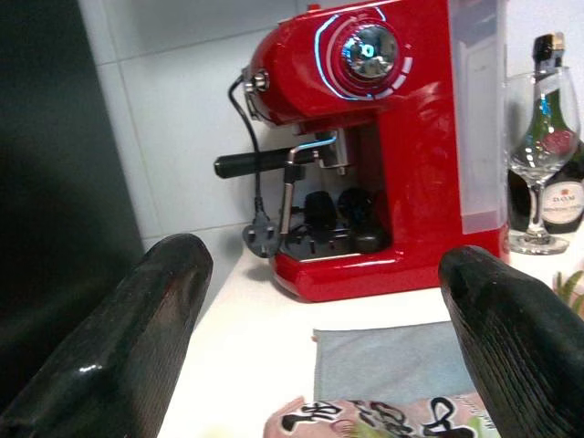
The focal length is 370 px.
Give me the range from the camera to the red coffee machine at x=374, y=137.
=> 37.3 centimetres
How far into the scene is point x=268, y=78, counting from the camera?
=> 35.1 centimetres
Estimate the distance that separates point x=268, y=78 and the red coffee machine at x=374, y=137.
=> 11.9 centimetres
